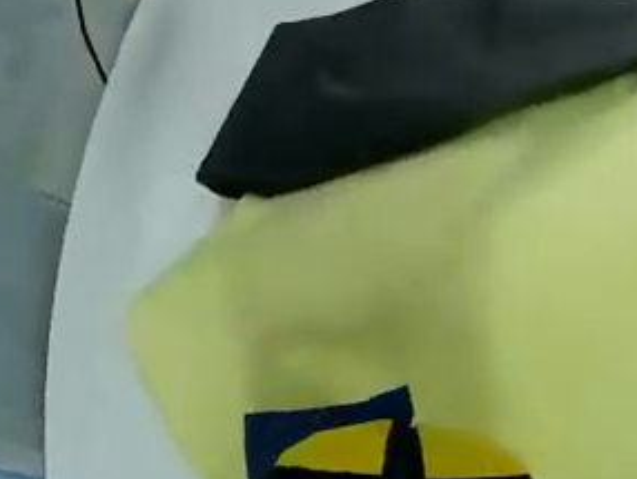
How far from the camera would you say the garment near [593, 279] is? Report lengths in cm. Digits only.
12.5

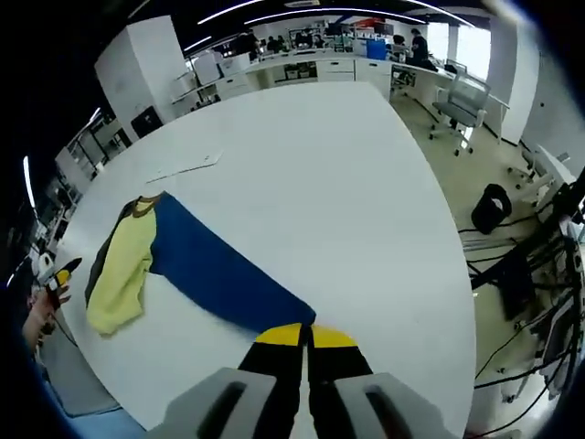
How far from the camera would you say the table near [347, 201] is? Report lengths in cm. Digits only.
27.8

